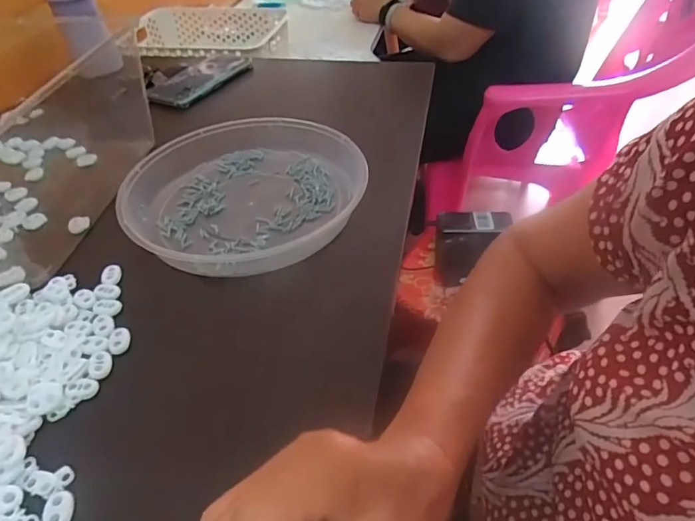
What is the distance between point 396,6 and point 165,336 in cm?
103.6

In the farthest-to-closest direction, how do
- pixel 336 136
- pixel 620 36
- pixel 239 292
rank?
pixel 620 36
pixel 336 136
pixel 239 292

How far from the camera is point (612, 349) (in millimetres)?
277

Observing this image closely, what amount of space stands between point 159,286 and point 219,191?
0.453 feet

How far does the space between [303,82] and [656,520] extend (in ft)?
2.311

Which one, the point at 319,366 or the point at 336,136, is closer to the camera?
the point at 319,366

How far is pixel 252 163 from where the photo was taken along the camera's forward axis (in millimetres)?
558

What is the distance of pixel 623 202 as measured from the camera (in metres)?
0.271

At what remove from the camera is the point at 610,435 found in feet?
0.854

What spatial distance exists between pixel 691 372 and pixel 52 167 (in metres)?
0.643

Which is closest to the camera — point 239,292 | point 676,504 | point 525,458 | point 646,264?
point 676,504

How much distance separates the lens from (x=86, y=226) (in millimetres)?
492

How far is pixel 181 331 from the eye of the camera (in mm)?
407

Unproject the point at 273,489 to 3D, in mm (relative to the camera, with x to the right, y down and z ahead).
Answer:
(-31, 94, 214)

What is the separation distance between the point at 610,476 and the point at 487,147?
2.847 feet

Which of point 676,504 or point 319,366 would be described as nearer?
point 676,504

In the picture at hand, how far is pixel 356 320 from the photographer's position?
0.440 meters

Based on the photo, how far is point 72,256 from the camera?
1.525 feet

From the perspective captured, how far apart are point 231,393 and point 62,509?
139 mm

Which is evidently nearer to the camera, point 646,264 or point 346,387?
point 646,264

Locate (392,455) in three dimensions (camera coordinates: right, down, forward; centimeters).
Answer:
(2.0, 8.9, 23.5)

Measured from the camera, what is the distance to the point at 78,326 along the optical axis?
39.7 centimetres

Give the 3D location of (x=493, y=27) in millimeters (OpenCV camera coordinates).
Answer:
(306, -489, 998)
